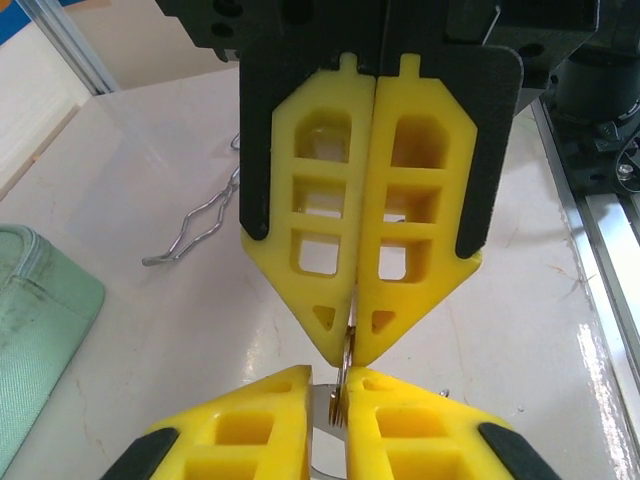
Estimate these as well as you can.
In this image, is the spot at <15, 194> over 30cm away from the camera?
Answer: Yep.
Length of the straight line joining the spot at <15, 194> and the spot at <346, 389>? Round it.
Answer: 67cm.
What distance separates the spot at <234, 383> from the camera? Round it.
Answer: 29cm.
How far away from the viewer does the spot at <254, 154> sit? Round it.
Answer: 8cm.
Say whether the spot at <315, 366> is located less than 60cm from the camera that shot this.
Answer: Yep.
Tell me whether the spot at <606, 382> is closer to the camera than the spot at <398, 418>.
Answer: Nope.
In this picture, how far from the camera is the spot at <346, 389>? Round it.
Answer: 8cm.
